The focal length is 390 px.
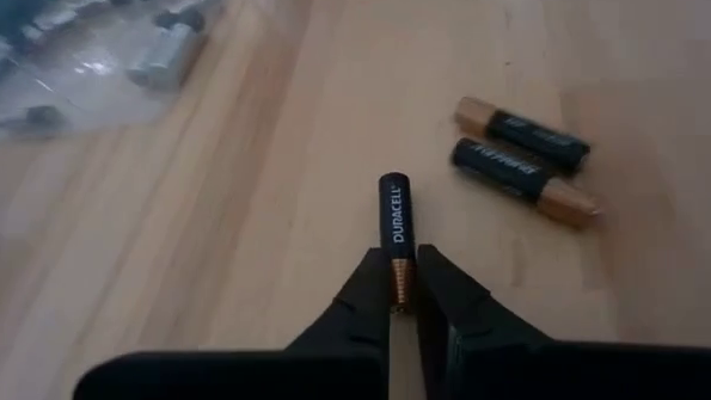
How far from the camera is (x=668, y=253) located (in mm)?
97

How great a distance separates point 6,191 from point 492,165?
237 millimetres

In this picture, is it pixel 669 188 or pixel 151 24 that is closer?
pixel 669 188

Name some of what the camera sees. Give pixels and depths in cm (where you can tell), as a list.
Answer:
- clear bin [77,54]
- table [268,221]: 13.9 cm

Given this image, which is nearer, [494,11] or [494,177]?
[494,177]

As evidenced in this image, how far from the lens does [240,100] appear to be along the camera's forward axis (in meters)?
0.183

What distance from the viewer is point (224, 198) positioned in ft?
0.498

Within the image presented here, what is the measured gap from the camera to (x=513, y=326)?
0.063 m

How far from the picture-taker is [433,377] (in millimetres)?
75

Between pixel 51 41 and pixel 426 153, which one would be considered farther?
pixel 51 41

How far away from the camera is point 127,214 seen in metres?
0.162

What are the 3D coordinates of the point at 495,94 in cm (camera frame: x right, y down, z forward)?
(5.1, -3.9, 14.2)

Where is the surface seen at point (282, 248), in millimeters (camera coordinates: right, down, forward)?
(-25, 17, 132)

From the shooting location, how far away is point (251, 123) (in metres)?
0.172

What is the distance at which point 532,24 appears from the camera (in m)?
0.157

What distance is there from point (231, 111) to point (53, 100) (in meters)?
0.142

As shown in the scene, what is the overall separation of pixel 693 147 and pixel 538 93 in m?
0.047

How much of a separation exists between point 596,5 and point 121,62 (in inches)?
10.15
